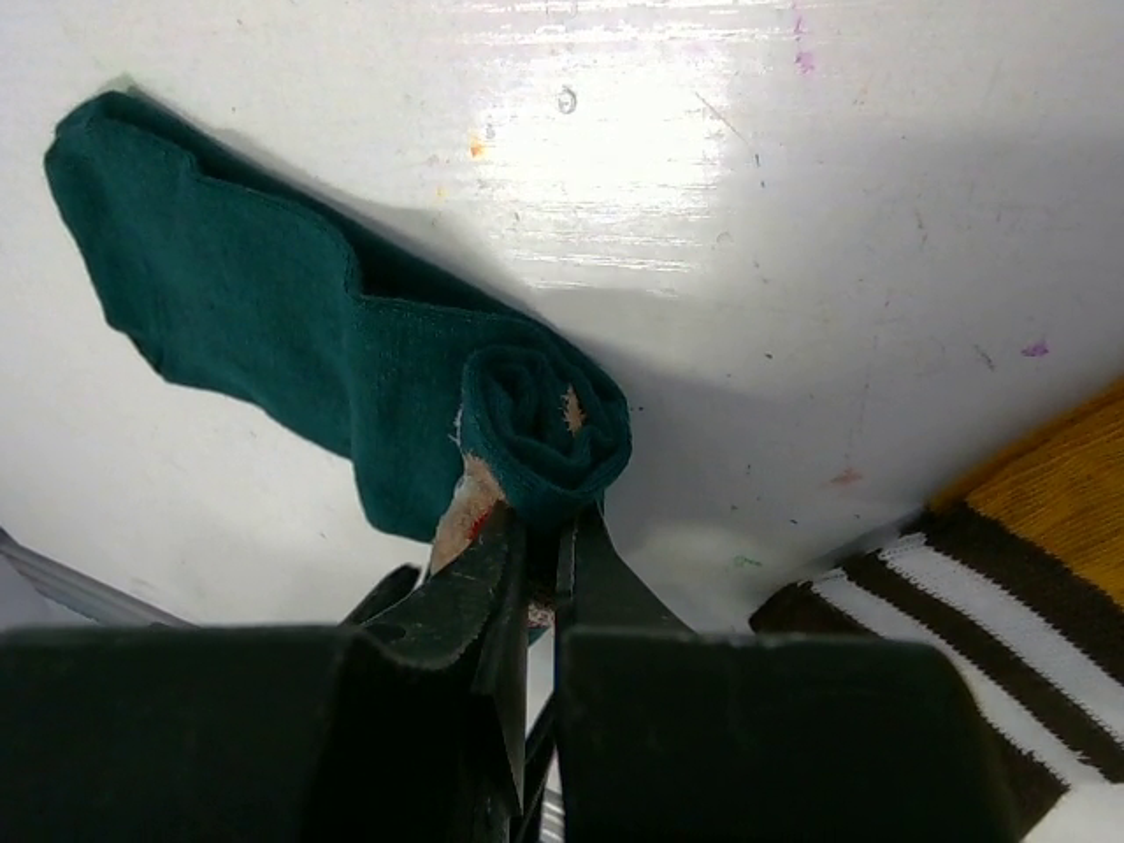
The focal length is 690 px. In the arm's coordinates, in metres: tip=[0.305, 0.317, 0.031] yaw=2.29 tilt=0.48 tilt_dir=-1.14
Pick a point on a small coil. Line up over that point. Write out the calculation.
Small coil: pixel (548, 418)
Where the gripper would land: (589, 448)
Error right in the picture ≈ 0.000 m
Error up in the picture ≈ 0.024 m
Picture right, in the arm's axes = (cos(yaw), sin(yaw)) = (cos(2.29), sin(2.29)) = (-0.659, 0.752)
Picture up, in the arm's axes = (-sin(yaw), cos(yaw)) = (-0.752, -0.659)
Move = error right × picture right + error up × picture up = 0.000 × (-0.659, 0.752) + 0.024 × (-0.752, -0.659) = (-0.018, -0.016) m
Target = tip + move = (0.305, 0.317) + (-0.018, -0.016) = (0.287, 0.301) m
Length of the move = √((-0.018)² + (-0.016)²) = 0.024 m
Lined up before moving (within 0.02 m)? 0.024 ≥ 0.02, so no
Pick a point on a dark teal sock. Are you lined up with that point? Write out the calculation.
Dark teal sock: pixel (264, 299)
Where the gripper would land: (589, 448)
Error right in the picture ≈ -0.084 m
Error up in the picture ≈ 0.023 m
Picture right, in the arm's axes = (cos(yaw), sin(yaw)) = (cos(2.29), sin(2.29)) = (-0.659, 0.752)
Picture up, in the arm's axes = (-sin(yaw), cos(yaw)) = (-0.752, -0.659)
Move = error right × picture right + error up × picture up = -0.084 × (-0.659, 0.752) + 0.023 × (-0.752, -0.659) = (0.038, -0.078) m
Target = tip + move = (0.305, 0.317) + (0.038, -0.078) = (0.343, 0.239) m
Length of the move = √(0.038² + (-0.078)²) = 0.087 m
Lined up (within 0.02 m)? 0.087 ≥ 0.02, so no
